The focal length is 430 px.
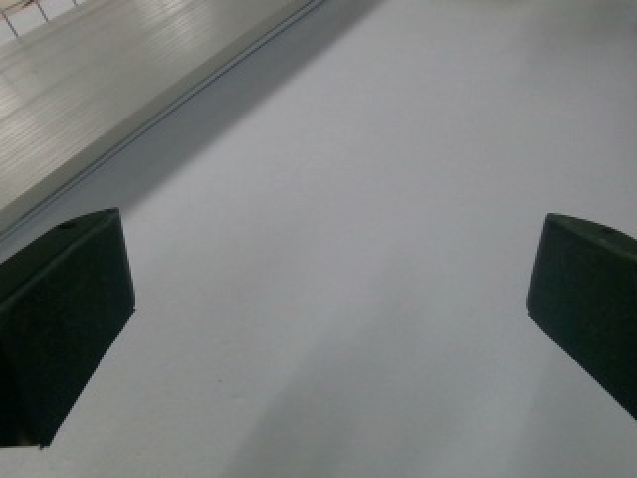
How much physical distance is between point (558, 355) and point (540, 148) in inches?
4.38

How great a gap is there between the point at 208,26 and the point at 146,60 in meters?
0.049

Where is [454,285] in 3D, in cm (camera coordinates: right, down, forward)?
(5.4, 1.9, 17.6)

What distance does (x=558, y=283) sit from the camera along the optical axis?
0.287 ft

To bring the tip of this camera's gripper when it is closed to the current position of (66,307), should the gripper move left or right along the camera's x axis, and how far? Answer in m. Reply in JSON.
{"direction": "left", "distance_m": 0.048}

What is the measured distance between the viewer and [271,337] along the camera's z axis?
16.6 centimetres

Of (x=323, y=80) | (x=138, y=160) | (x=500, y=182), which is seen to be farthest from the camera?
(x=323, y=80)

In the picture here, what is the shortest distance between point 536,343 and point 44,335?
0.155m

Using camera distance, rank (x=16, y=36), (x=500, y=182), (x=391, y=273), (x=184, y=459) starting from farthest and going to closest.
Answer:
(x=16, y=36), (x=500, y=182), (x=391, y=273), (x=184, y=459)

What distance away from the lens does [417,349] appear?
16.0 centimetres

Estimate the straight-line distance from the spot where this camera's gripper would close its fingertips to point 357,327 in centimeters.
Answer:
6.4

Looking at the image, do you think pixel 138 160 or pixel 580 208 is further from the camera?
pixel 138 160

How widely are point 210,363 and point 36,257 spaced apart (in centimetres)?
10.0

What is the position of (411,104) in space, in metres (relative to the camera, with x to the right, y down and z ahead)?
(0.052, -0.076, 0.248)

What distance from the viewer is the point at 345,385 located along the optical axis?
15.3cm

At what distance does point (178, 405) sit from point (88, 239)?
9.5cm

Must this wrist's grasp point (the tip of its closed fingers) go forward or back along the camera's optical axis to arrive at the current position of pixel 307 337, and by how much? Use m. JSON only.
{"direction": "forward", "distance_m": 0.053}

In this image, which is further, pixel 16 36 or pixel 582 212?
pixel 16 36

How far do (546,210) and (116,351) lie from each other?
192 mm

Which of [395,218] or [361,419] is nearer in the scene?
[361,419]

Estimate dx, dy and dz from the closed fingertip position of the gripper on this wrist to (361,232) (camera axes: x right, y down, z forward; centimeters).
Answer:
(1.4, -0.5, 8.2)

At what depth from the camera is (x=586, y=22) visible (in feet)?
0.948

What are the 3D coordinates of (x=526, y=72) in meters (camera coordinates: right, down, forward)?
(0.123, -0.098, 0.259)

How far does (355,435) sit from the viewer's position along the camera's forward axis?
0.470ft

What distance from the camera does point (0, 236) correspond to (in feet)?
0.650

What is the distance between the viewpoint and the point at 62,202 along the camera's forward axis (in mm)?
216

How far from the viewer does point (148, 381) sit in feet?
0.515
